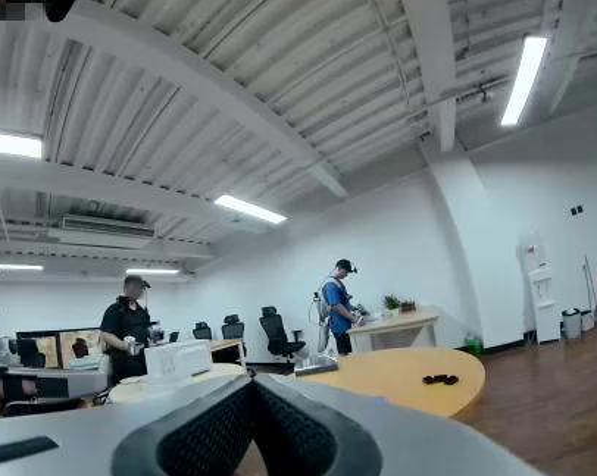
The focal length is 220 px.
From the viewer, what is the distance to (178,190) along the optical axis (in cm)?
281.6

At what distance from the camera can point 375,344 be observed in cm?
311.8

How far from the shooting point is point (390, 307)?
2.83 metres

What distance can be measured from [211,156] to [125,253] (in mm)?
3616

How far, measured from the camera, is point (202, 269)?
5.37 metres

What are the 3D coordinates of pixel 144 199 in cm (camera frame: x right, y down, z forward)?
(-187.1, -53.7, 233.9)

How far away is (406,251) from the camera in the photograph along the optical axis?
3166 mm

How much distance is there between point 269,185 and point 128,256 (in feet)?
12.59

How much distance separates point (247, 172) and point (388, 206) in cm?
212.7

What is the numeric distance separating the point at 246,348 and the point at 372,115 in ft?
14.91

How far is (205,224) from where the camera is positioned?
4060mm

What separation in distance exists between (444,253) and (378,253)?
0.93 m

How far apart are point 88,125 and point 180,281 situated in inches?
185.85

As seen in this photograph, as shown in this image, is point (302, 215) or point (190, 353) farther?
point (302, 215)

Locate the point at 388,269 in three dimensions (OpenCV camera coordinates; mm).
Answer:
(1349, 445, 3256)

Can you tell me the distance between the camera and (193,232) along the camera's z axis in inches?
167.48

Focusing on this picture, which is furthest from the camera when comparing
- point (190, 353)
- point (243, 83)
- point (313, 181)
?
point (313, 181)

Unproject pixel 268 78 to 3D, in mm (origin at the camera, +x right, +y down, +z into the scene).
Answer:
(-209, -1407, 1758)

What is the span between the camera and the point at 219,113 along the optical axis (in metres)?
1.90

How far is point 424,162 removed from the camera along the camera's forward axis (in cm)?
313.8

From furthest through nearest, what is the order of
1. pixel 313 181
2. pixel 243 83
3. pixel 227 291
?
pixel 227 291 → pixel 313 181 → pixel 243 83

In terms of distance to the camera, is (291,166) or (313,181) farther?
(313,181)

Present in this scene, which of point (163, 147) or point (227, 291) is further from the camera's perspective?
point (227, 291)
